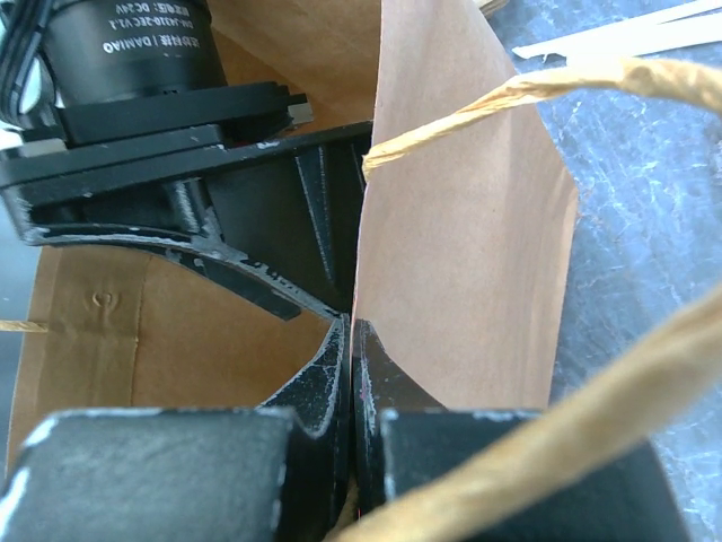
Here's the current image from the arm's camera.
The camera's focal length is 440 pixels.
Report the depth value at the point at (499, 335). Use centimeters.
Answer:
approximately 21.3 centimeters
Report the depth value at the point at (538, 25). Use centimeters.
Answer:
approximately 47.1 centimeters
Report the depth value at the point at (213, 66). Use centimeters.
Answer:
approximately 15.2 centimeters
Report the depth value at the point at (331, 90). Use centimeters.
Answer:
approximately 26.2 centimeters
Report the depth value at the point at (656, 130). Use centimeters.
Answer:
approximately 42.6 centimeters
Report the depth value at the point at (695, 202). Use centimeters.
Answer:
approximately 40.6 centimeters
